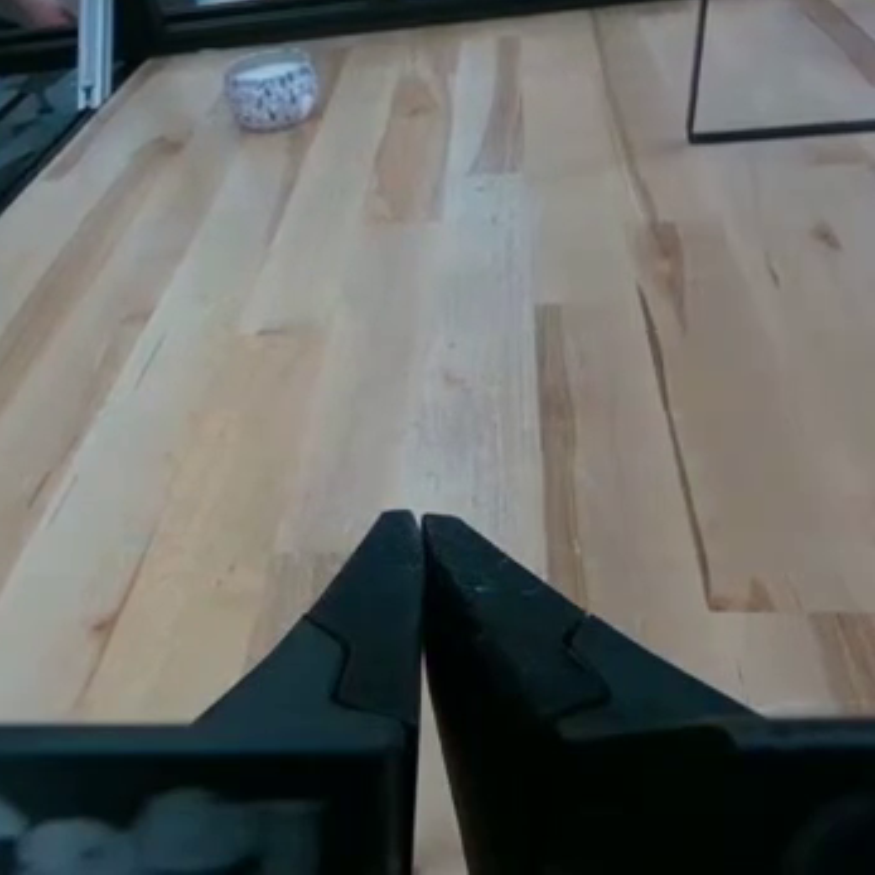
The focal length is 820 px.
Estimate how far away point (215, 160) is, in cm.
52.5
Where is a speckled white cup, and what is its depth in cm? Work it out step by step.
Position in the image: (273, 89)
Edge pixels: (225, 90), (318, 90)
Size in pixels = 318 − 225 = 93 px
True size ≈ 6.1 cm
Depth = focal length × true size / size in pixels = 820 × 6.1 / 93 = 53.8 cm
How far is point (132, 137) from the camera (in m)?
0.579
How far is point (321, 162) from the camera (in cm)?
49.7
